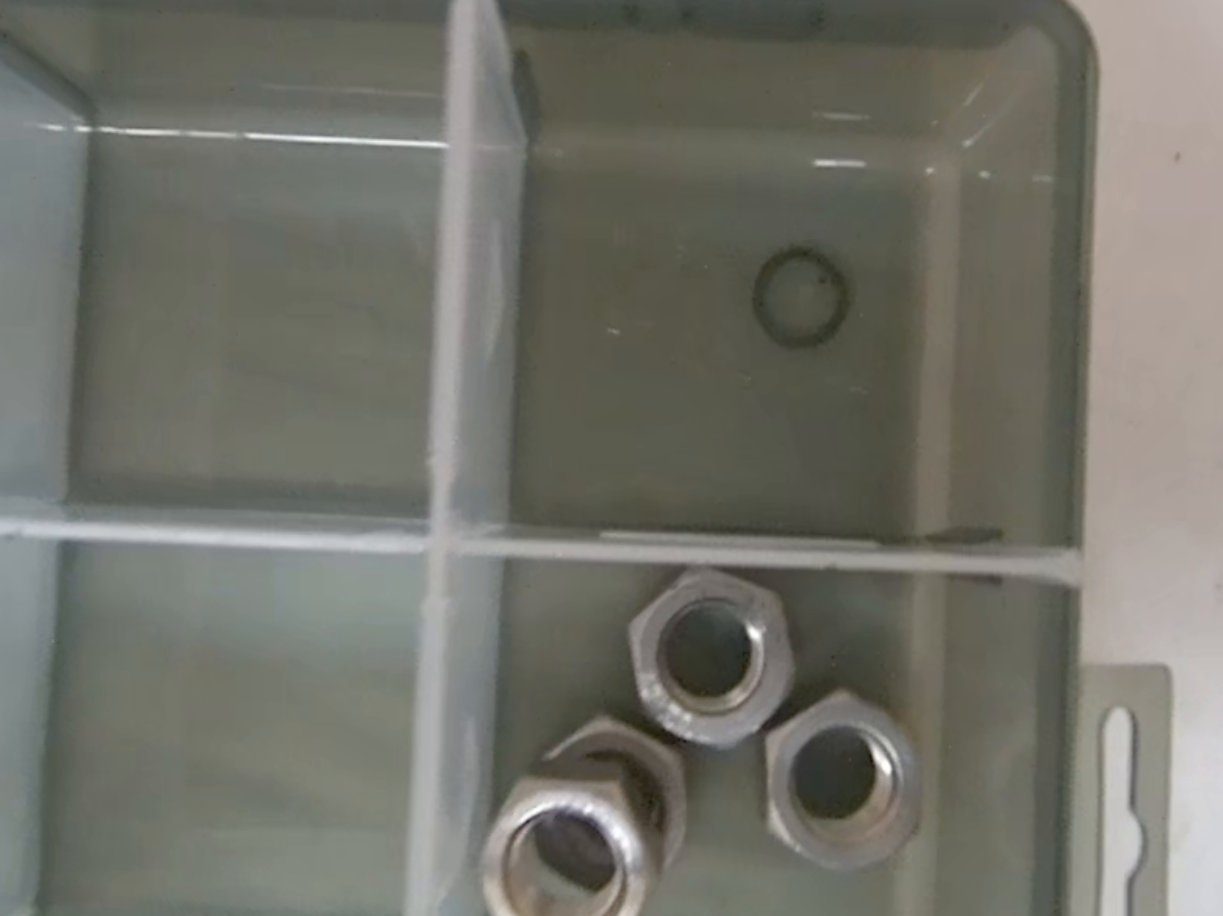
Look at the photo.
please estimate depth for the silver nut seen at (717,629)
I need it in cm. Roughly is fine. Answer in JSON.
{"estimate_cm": 16}
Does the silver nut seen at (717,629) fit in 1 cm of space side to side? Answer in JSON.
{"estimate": false}
